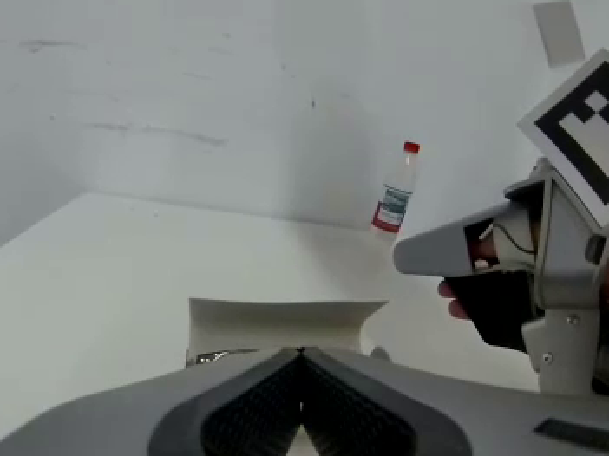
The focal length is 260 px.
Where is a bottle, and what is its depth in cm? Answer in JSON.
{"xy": [399, 181], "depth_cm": 52.1}
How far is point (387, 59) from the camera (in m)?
0.54
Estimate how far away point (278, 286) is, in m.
0.33
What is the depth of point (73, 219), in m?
0.34
